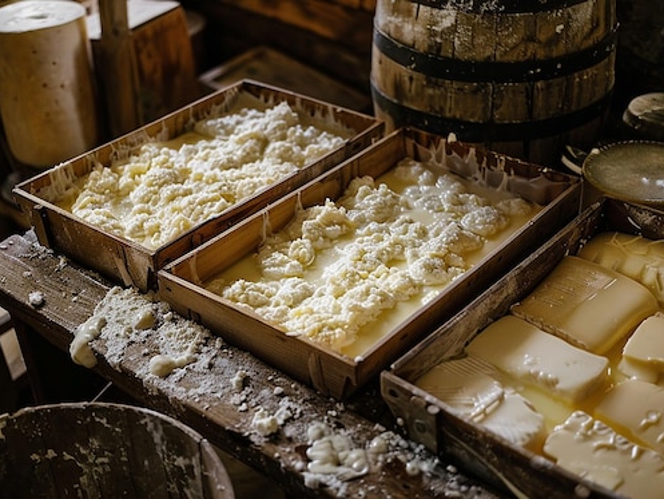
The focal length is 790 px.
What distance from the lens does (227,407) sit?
2132 mm

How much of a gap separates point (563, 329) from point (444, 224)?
23.7 inches

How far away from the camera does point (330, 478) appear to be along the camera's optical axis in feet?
6.32

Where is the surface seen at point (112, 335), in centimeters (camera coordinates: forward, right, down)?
(240, -66, 26)

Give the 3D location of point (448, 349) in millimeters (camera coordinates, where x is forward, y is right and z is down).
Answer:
(2091, 308, 265)

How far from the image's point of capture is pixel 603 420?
1.92 metres

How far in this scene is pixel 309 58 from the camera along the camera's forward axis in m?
5.06

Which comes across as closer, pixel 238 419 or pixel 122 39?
pixel 238 419

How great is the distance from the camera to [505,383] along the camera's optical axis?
204cm

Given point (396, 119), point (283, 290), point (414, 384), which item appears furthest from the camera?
point (396, 119)

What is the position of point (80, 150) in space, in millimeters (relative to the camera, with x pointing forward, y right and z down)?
(4145, -1313, -517)

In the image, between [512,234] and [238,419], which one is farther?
[512,234]

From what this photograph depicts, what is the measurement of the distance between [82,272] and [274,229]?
66 centimetres

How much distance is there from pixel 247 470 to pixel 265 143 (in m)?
1.25

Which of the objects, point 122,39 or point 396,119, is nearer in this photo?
point 396,119

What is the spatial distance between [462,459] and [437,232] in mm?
885

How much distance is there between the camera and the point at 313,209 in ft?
8.76

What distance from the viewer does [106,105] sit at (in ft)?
14.0

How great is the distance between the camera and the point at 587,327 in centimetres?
215

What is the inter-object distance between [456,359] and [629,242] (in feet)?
2.40

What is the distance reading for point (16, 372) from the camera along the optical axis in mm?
3903

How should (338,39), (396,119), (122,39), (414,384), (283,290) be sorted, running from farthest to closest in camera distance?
(338,39)
(122,39)
(396,119)
(283,290)
(414,384)

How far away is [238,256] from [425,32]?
1.02 meters
